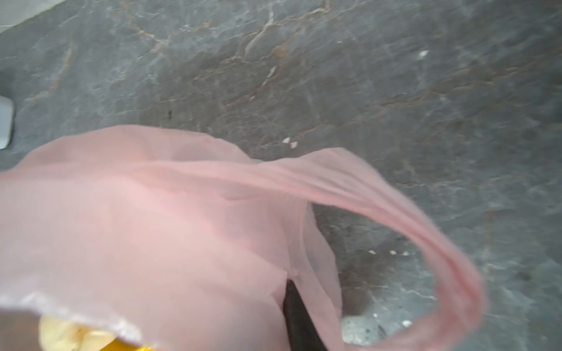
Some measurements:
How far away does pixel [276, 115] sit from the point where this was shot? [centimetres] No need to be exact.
17
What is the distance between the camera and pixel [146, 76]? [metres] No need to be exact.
0.22
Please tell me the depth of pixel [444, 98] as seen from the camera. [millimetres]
135
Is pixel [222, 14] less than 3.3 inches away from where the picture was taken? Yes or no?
No.
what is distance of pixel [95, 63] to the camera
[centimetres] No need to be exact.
25
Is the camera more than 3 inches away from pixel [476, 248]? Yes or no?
Yes.
